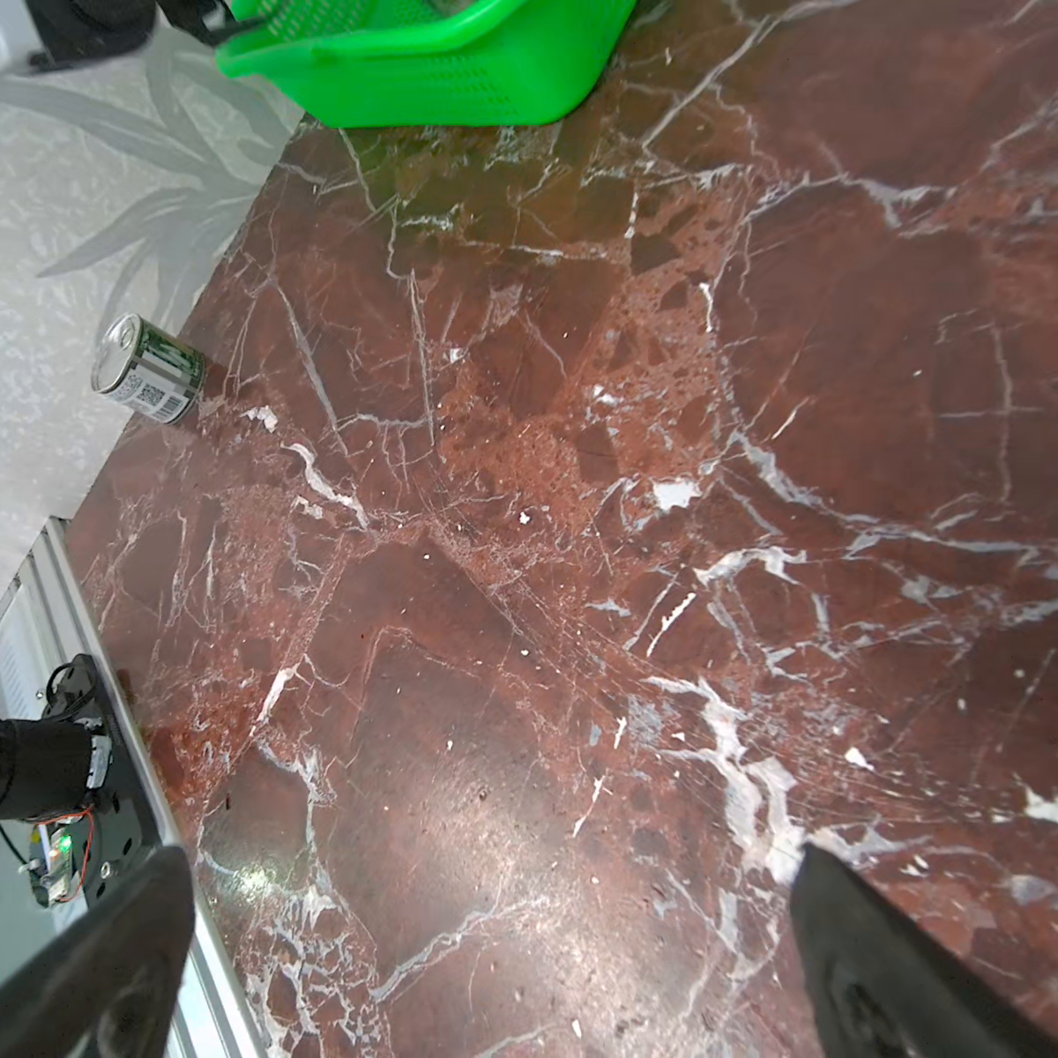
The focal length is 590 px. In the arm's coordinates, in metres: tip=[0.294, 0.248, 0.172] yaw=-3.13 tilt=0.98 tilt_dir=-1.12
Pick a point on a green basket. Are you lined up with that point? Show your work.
Green basket: pixel (345, 56)
Going straight down, the gripper lands at: (724, 826)
Offset right in the picture ≈ -0.150 m
Offset up in the picture ≈ 0.409 m
Picture right, in the arm's axes = (cos(yaw), sin(yaw)) = (cos(-3.13), sin(-3.13)) = (-1.000, -0.012)
Picture up, in the arm's axes = (-sin(yaw), cos(yaw)) = (0.012, -1.000)
Move = offset right × picture right + offset up × picture up = -0.150 × (-1.000, -0.012) + 0.409 × (0.012, -1.000) = (0.155, -0.407) m
Target = tip + move = (0.294, 0.248) + (0.155, -0.407) = (0.449, -0.159) m
Length of the move = √(0.155² + (-0.407)²) = 0.436 m
Lined up (within 0.02 m)? 0.436 ≥ 0.02, so no
